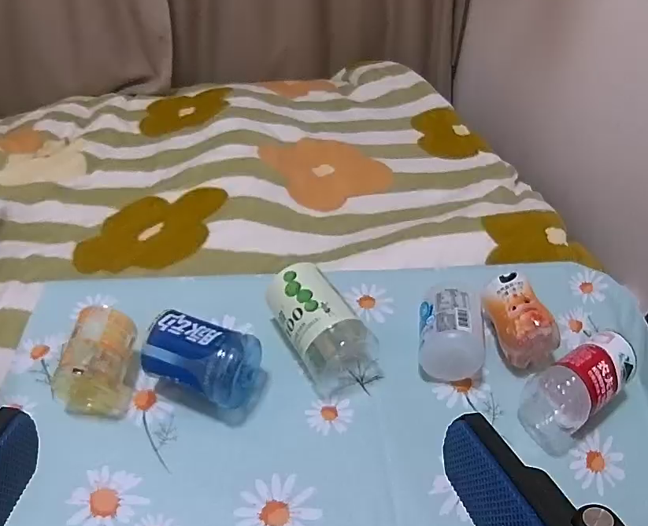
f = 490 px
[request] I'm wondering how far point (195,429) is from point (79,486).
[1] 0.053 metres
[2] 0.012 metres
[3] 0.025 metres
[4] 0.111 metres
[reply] 4
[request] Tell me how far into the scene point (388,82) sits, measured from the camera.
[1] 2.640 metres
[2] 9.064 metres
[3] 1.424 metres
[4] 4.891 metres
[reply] 3
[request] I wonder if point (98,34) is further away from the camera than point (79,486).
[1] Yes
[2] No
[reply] 1
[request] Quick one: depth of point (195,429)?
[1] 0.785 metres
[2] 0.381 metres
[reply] 2
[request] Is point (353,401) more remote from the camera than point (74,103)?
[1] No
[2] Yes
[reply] 1
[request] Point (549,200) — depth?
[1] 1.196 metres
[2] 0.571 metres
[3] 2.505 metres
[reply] 1
